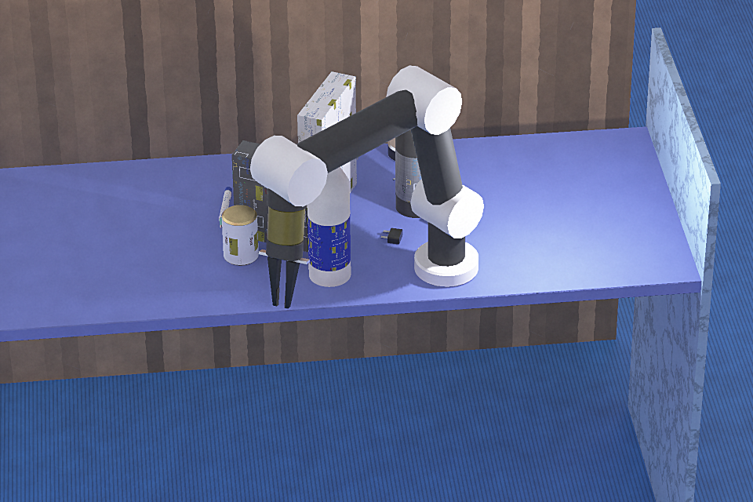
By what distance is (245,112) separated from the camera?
6176 millimetres

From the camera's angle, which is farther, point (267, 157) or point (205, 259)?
point (205, 259)

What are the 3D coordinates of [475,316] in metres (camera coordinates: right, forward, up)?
(0.248, 6.600, -0.164)

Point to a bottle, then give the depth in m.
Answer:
[330, 232], 5.413 m

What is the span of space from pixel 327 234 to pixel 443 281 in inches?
10.48

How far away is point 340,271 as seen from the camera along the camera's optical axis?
17.971 ft

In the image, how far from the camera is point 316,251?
17.885ft

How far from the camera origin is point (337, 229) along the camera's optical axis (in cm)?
541.4

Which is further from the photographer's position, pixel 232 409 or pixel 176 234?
pixel 232 409

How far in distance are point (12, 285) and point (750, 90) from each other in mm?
2877

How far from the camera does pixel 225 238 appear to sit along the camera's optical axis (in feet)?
18.142

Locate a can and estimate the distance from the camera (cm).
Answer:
(240,234), 550.5 cm

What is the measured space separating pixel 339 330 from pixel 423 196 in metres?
1.210

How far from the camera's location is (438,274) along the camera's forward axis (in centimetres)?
547.3

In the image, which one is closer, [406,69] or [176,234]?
[406,69]

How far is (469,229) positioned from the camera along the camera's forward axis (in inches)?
214.28

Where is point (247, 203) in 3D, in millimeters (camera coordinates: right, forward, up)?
(-273, 5582, 100)

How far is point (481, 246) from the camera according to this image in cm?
560.8

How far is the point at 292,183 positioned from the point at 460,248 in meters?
0.552
